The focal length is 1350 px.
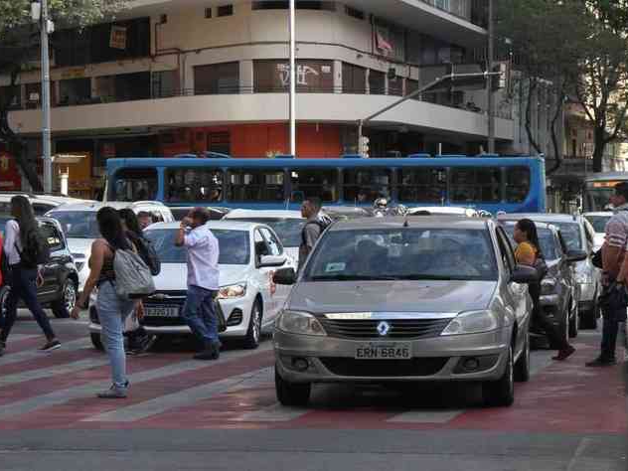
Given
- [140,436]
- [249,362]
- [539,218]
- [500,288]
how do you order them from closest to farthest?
[140,436] → [500,288] → [249,362] → [539,218]

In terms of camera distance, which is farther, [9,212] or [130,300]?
[9,212]

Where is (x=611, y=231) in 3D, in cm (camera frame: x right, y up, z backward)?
(316, 5, -1433)

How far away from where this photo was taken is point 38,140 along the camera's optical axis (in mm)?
64414

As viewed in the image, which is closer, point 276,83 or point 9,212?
point 9,212

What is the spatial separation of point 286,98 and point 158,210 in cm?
2791

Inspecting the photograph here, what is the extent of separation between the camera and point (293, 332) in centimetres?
1081

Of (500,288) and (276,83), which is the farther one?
(276,83)

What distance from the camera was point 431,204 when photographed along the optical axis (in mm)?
38022

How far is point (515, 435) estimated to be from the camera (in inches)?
377

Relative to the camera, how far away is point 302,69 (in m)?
54.5

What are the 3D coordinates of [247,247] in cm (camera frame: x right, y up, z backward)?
(-86, -16, -1752)

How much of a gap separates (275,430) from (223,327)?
638cm

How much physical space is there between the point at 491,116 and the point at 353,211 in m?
27.9

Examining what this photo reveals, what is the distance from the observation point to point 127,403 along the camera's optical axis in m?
11.7

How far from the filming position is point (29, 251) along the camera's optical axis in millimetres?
16213

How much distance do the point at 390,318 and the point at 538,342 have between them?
7.54m

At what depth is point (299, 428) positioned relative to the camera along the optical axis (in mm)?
10000

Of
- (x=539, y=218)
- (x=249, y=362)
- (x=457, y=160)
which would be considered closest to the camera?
(x=249, y=362)

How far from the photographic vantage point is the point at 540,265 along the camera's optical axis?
1447cm

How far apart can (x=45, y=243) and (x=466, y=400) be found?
652 centimetres

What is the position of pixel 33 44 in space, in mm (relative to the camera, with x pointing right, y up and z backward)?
(-11360, 7741, -54627)

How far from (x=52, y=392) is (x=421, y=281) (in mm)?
3700
